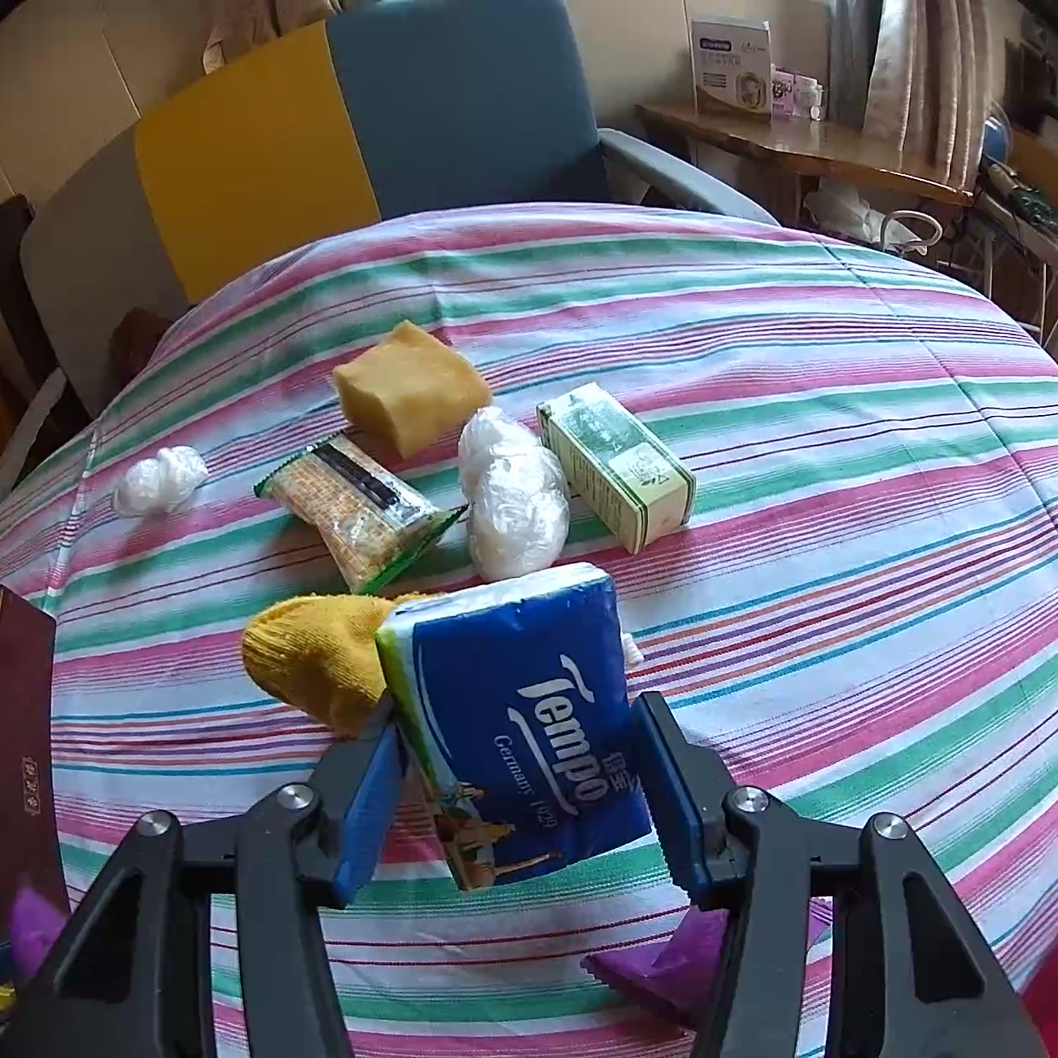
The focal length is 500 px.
Would panning the wrist camera slightly right bring the cracker packet seen at <353, 505> nearer the image centre?
1: no
2: yes
-> 1
If the tan sponge block seen at <410, 387> slides right in the image, does the sideways gap between it and the purple packet seen at <653, 969> get smaller?
1: no
2: yes
-> 2
With the gripper at the image centre, which of its sides is less likely to bump the knitted yellow sock seen at <312, 652>, left or right?
1: right
2: left
-> 1
If the wrist camera were rolled a full turn about its viewing axis before the shot, which side of the blue tissue pack would the knitted yellow sock seen at <312, 652> appear on, left or right?
1: right
2: left
-> 2
Seen from the camera, does reaching the blue tissue pack from its left put the hand between the cracker packet seen at <353, 505> and the blue tissue pack?
1: yes
2: no
-> 1
